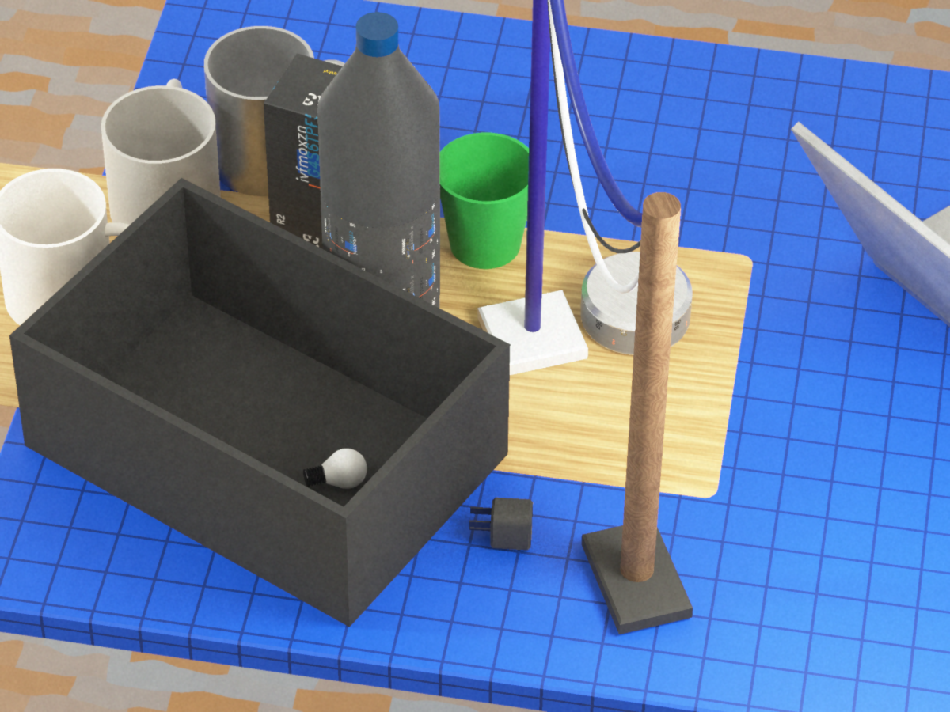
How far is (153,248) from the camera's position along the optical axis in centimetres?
247.1

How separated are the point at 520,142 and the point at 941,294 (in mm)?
350

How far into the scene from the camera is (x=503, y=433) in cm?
242.1

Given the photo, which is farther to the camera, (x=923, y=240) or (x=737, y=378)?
(x=737, y=378)

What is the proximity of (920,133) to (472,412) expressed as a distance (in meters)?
0.545

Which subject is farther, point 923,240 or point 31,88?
point 31,88

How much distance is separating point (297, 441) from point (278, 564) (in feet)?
0.463

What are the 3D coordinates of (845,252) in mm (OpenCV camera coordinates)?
(293, -82, 2596)

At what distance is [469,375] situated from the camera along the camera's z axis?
7.673 ft

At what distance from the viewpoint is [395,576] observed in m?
2.366

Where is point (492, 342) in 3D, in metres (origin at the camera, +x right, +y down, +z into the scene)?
(0.012, -0.010, 2.361)

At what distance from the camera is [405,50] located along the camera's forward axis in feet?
9.042

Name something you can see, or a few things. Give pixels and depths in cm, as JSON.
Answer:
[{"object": "mug", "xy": [48, 235], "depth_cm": 256.2}, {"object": "charger", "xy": [507, 523], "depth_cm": 236.0}]

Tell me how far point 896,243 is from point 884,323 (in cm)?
12.3

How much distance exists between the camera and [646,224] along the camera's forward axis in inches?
82.28

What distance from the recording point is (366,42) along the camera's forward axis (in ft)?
7.546

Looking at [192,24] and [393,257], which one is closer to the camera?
[393,257]

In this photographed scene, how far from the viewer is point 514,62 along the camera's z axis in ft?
9.012
